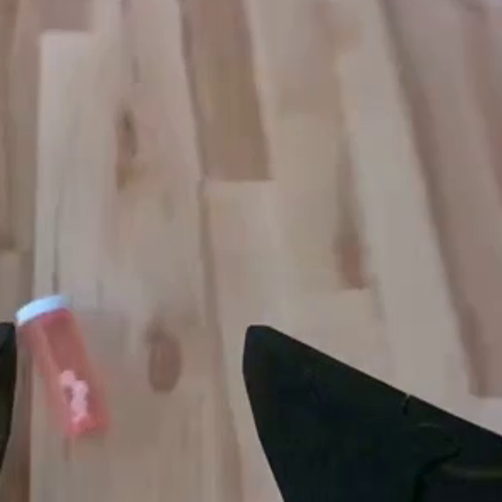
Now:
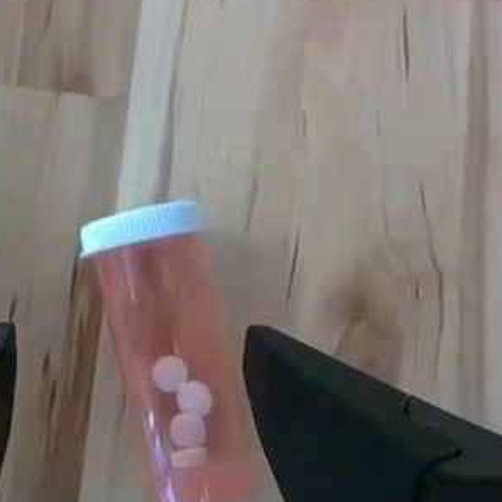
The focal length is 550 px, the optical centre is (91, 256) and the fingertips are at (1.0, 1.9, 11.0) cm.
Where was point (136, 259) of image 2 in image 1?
[45, 323]
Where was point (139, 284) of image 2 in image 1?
[48, 336]
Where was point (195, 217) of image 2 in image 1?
[71, 301]
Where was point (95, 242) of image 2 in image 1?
[24, 317]
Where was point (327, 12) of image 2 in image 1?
[126, 201]
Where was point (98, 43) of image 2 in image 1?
[17, 227]
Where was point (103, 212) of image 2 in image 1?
[27, 302]
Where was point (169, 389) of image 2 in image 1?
[68, 385]
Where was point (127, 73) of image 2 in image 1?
[32, 239]
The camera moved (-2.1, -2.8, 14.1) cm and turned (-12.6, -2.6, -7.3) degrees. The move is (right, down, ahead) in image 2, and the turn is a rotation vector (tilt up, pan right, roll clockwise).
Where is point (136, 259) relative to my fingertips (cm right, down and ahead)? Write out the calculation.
Match in image 1: (45, 323)
Lens distortion: small
Corrected for the turn = (45, 323) rotated by (12.6, 2.6, 7.3) degrees = (70, 197)
Shift in x = 70 − 136 = -66 px
Pixels from centre = 70 − 91 = -21 px
Depth = (focal length × move right − pixels from centre × move ahead) / shift = (550 × (-2.1) − (-21) × 14.1) / (-66) = (-1155 − (-296.1)) / (-66) = -858.9 / (-66) = 13.0 cm
Right of the camera = (x − centre x) × depth / focal length = (136 − 91) × 13.0 / 550 = 1.1 cm
Down from the camera = (y − centre y) × depth / focal length = (259 − 256) × 13.0 / 550 = 0.1 cm
From the fingertips = (right, down, depth) − fingertips = (1.1, 0.1, 13.0) − (1.0, 1.9, 11.0) = (0.1, -1.8, 2.0) cm
Between the fingers? no
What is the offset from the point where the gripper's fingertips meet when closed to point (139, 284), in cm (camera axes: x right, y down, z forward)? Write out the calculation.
Match in image 1: (48, 336)
Lens distortion: small
Corrected for the turn = (48, 336) rotated by (12.6, 2.6, 7.3) degrees = (71, 210)
Shift in y = 210 − 284 = -74 px
Pixels from centre = 210 − 256 = -46 px
Depth = (focal length × move down − pixels from centre × move ahead) / shift = (550 × (-2.8) − (-46) × 14.1) / (-74) = (-1540 − (-648.6)) / (-74) = -891.4 / (-74) = 12.0 cm
Right of the camera = (x − centre x) × depth / focal length = (139 − 91) × 12.0 / 550 = 1.0 cm
Down from the camera = (y − centre y) × depth / focal length = (284 − 256) × 12.0 / 550 = 0.6 cm
From the fingertips = (right, down, depth) − fingertips = (1.0, 0.6, 12.0) − (1.0, 1.9, 11.0) = (0.0, -1.3, 1.0) cm
Between the fingers? maybe
